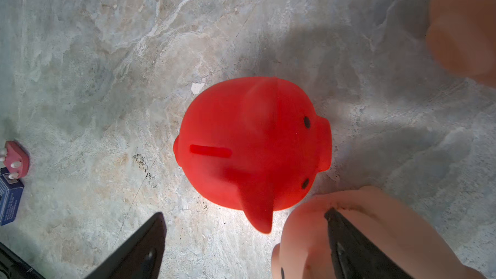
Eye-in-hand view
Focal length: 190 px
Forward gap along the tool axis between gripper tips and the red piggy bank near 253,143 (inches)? 1.2 in
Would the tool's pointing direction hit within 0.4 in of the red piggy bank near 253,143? Nope
